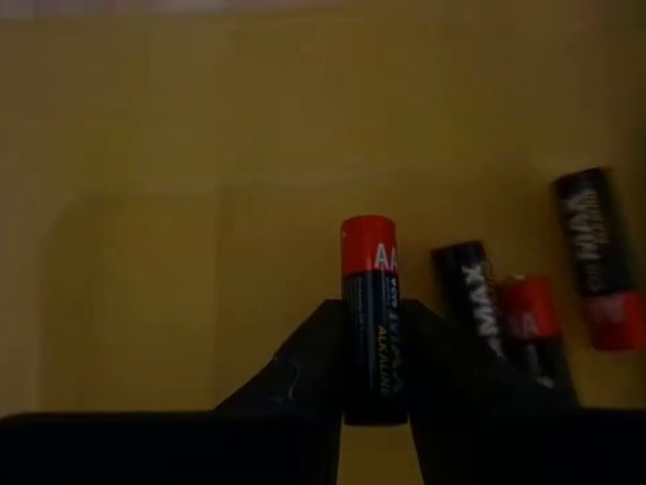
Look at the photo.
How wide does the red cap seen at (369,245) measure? Around 1.1 cm, I'd say.
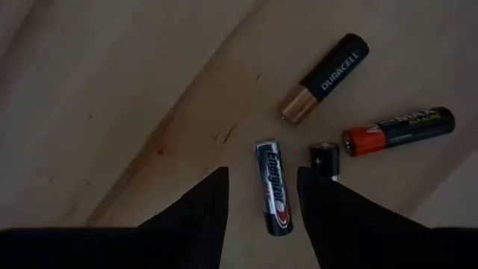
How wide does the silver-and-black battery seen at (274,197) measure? Around 1.1 cm, I'd say.
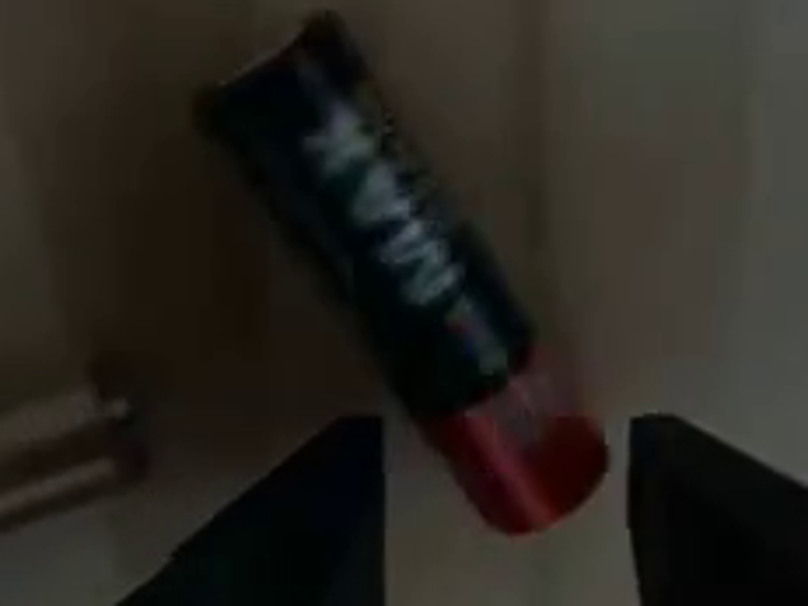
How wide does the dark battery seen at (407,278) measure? Around 1.3 cm, I'd say.
